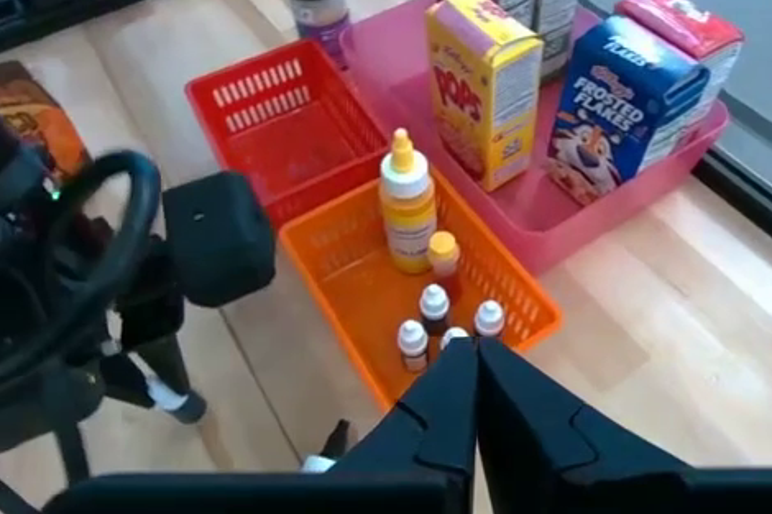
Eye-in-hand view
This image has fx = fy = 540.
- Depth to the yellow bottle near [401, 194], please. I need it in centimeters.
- 31.0 cm
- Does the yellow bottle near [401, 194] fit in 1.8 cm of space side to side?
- no
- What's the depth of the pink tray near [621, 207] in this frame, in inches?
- 14.4 in
